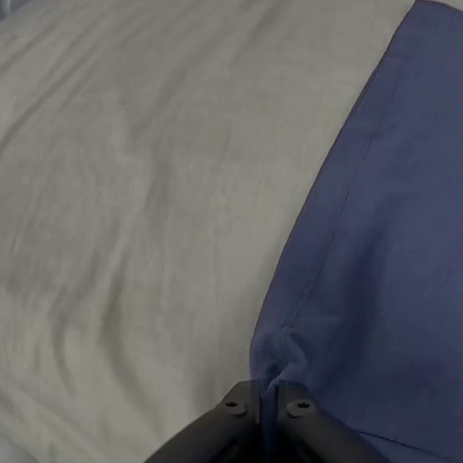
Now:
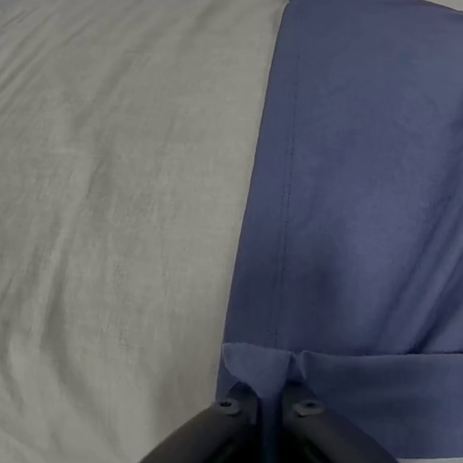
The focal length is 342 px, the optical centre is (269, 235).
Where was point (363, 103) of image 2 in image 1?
[408, 133]
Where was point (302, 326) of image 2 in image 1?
[335, 344]
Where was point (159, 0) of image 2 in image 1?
[214, 7]
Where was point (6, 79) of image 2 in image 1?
[62, 76]
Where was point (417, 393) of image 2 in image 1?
[429, 413]
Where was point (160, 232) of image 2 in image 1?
[213, 246]
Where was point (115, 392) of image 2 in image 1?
[164, 388]
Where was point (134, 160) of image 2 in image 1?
[191, 175]
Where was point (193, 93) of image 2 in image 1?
[247, 111]
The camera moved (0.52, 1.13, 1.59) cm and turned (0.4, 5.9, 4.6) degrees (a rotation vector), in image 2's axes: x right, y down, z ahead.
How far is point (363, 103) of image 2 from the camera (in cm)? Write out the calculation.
Same point in image 1: (408, 133)
Lens distortion: too large to triangulate
Depth by eye ≈ 20.2 cm
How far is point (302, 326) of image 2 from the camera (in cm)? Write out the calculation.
Same point in image 1: (335, 344)
Lens distortion: too large to triangulate
Depth by eye ≈ 12.6 cm
